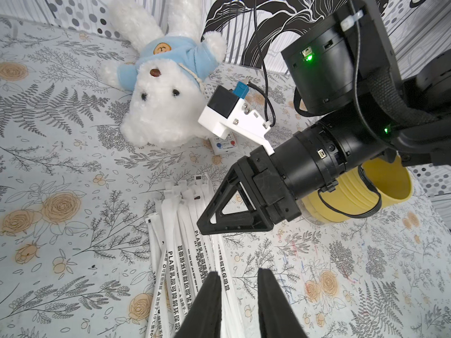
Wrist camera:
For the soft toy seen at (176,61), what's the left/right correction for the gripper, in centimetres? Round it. 10 left
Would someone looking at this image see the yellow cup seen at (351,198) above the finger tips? yes
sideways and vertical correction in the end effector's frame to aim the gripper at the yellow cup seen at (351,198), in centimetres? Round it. 17 right, 8 down
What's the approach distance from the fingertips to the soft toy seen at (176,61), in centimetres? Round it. 28
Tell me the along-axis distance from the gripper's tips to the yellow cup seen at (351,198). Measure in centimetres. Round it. 17
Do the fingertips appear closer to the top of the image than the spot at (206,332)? yes
